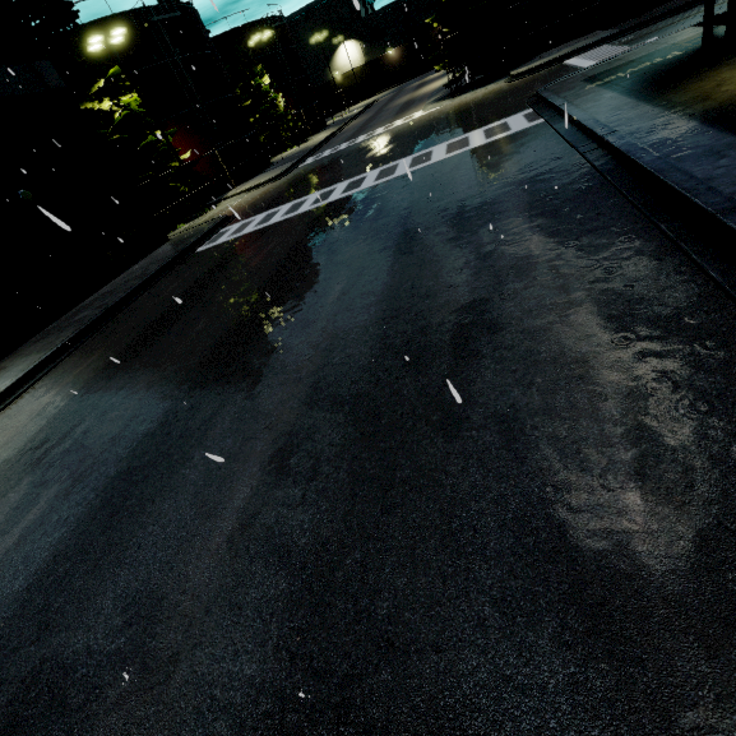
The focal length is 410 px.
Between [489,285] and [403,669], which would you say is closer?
[403,669]

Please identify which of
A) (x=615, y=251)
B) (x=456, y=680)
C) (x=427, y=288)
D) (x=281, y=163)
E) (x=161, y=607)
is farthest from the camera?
(x=281, y=163)

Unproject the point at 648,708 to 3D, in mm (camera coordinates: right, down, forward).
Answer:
(1485, 1800, 2160)

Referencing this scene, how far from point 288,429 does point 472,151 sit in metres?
12.1

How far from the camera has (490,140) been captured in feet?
44.3

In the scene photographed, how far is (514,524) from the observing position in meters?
3.19

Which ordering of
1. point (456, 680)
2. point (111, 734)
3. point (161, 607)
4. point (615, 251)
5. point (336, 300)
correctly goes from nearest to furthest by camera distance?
point (456, 680) → point (111, 734) → point (161, 607) → point (615, 251) → point (336, 300)

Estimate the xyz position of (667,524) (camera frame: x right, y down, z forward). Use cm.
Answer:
(206, 107, 279)

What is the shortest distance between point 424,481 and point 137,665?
9.51ft

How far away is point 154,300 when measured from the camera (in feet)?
45.0

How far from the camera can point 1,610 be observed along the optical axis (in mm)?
4671

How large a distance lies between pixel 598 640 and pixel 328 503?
243 centimetres

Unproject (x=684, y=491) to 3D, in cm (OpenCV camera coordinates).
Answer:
(227, 89, 291)

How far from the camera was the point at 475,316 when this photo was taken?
567 centimetres

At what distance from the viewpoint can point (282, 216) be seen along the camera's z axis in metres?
16.9

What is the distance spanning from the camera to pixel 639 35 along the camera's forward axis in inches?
741

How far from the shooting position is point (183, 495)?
16.5 feet

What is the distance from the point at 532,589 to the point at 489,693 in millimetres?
679

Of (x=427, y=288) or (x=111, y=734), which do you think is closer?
(x=111, y=734)

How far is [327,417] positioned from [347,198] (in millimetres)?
11889

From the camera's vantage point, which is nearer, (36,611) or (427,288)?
(36,611)

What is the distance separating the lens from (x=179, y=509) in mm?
4865

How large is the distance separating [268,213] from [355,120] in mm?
33536
